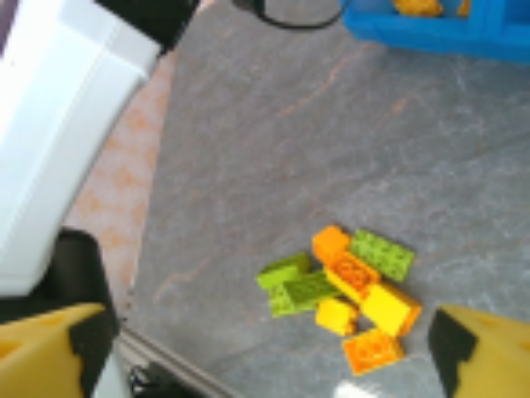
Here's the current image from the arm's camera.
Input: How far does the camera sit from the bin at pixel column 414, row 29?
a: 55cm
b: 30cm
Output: b
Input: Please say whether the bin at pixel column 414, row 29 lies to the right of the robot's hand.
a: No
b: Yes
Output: b
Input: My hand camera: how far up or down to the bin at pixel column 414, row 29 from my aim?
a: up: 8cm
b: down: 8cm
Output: a
